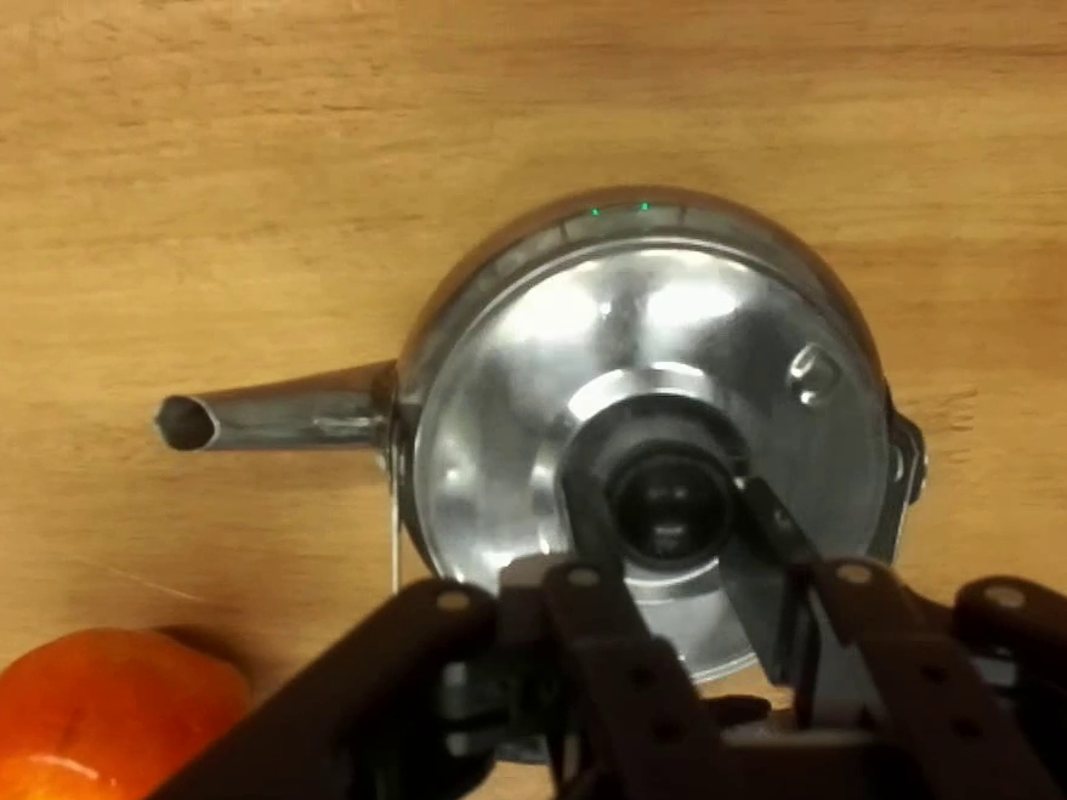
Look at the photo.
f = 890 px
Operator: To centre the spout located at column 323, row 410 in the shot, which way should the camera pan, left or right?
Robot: left
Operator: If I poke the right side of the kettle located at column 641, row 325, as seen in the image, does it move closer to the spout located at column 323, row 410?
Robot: yes
